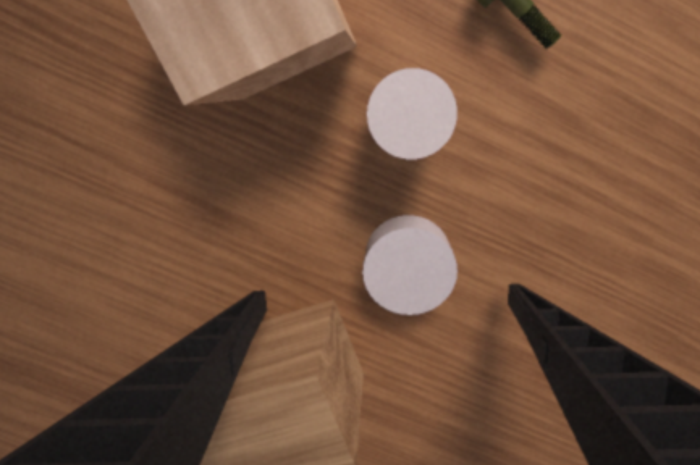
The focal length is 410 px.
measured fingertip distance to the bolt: 10 cm
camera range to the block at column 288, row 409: 11 cm
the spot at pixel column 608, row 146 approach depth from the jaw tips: 1 cm
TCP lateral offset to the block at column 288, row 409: left: 3 cm
